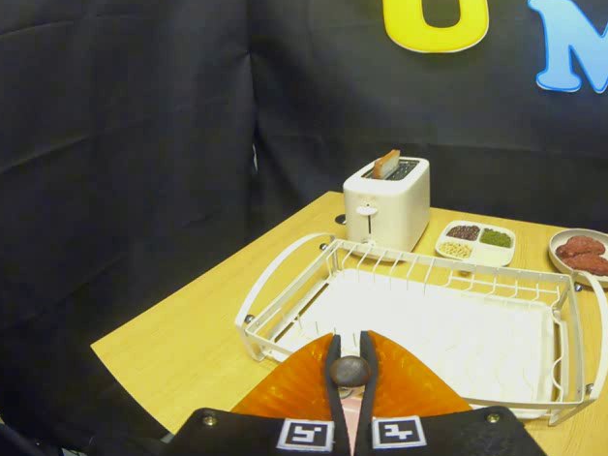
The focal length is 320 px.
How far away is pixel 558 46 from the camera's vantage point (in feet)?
1.432

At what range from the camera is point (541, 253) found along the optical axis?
1.646ft

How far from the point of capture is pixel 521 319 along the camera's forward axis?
13.89 inches

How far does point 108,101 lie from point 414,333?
2.845 feet

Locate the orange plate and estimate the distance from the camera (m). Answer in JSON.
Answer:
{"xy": [297, 390], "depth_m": 0.093}

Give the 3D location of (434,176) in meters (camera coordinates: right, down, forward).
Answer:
(0.344, -0.156, 0.782)

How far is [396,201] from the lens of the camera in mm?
497

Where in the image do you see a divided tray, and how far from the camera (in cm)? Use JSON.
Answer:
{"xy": [476, 243], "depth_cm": 56.4}

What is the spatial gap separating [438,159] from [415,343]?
0.583 m

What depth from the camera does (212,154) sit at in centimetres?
93.2

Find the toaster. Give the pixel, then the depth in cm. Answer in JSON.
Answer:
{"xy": [388, 204], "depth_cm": 50.1}

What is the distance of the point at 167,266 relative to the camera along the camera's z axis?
908 millimetres

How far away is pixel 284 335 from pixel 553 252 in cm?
50.8

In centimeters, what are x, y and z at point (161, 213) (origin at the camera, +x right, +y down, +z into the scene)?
(-41.5, -4.2, 85.3)

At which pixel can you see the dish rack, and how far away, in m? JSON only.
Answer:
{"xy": [606, 336], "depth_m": 0.166}

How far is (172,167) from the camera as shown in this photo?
2.763ft

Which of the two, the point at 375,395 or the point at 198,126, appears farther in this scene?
the point at 198,126

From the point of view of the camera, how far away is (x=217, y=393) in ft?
1.049

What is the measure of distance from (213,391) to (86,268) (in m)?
0.614

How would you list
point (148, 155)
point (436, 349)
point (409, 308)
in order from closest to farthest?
point (436, 349), point (409, 308), point (148, 155)

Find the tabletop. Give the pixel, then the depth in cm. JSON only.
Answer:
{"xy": [180, 343], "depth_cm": 41.4}

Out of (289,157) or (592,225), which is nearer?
(592,225)
